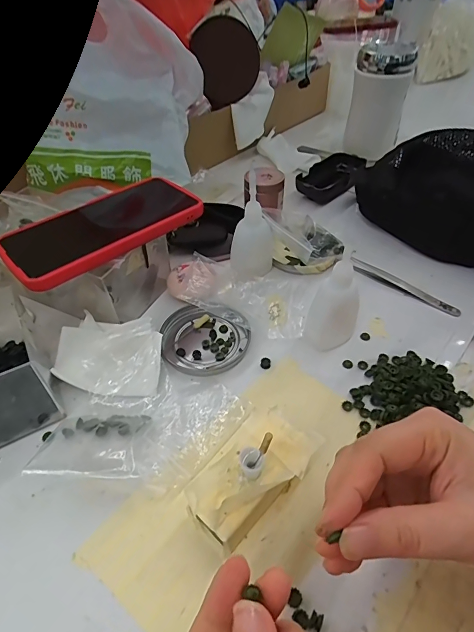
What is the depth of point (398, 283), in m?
0.376
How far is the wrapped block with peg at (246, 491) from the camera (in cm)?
24.0
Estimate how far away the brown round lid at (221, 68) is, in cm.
56.1
